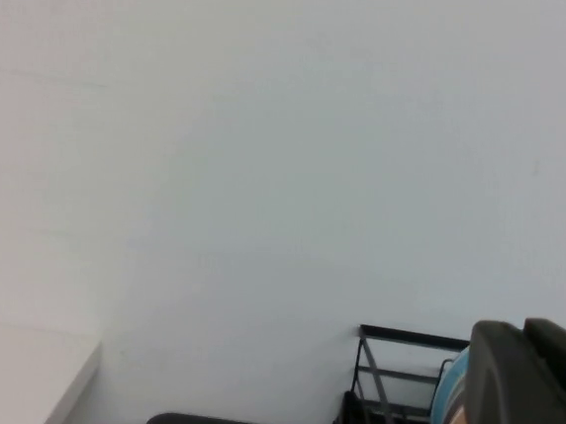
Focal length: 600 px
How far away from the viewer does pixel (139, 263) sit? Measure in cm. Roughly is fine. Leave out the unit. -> 71
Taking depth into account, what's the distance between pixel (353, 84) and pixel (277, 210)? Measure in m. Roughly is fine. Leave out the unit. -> 0.16
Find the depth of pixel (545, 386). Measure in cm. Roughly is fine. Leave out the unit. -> 8
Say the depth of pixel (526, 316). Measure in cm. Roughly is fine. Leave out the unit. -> 72
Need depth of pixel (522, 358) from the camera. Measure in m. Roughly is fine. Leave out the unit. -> 0.09
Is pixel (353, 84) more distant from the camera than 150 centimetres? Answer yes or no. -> No
